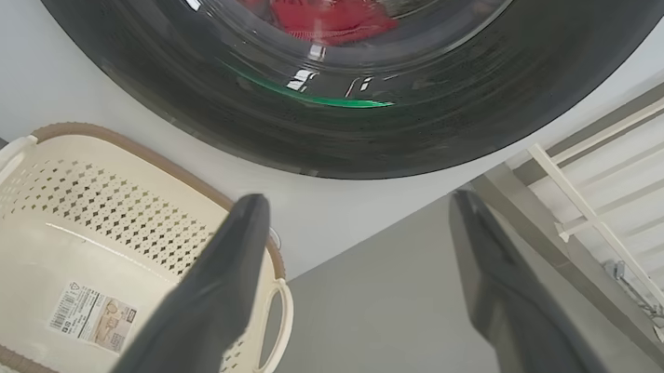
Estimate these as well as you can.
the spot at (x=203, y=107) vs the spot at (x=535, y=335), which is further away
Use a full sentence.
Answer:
Of the spot at (x=203, y=107) and the spot at (x=535, y=335), the one with the larger depth is the spot at (x=203, y=107).
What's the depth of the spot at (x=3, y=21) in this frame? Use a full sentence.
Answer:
Measured from the camera, the spot at (x=3, y=21) is 40.3 cm away.
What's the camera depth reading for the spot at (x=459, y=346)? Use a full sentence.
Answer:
The distance from the camera to the spot at (x=459, y=346) is 103.3 cm.
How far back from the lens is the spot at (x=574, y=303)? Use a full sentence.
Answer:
In this image, the depth of the spot at (x=574, y=303) is roughly 160.8 cm.
